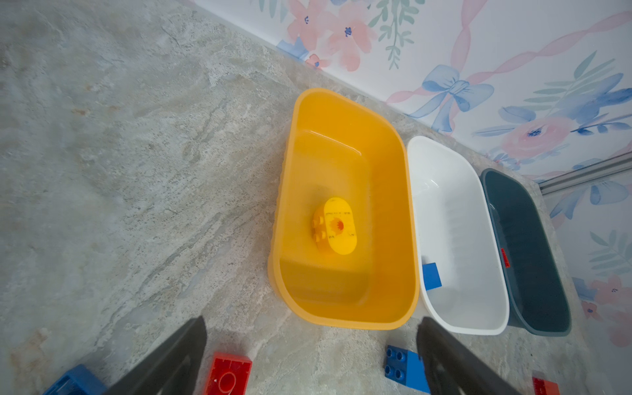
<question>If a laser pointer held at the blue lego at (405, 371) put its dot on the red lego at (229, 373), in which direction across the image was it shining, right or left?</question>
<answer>Left.</answer>
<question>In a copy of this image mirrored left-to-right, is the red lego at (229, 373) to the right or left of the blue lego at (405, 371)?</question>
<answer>Right.</answer>
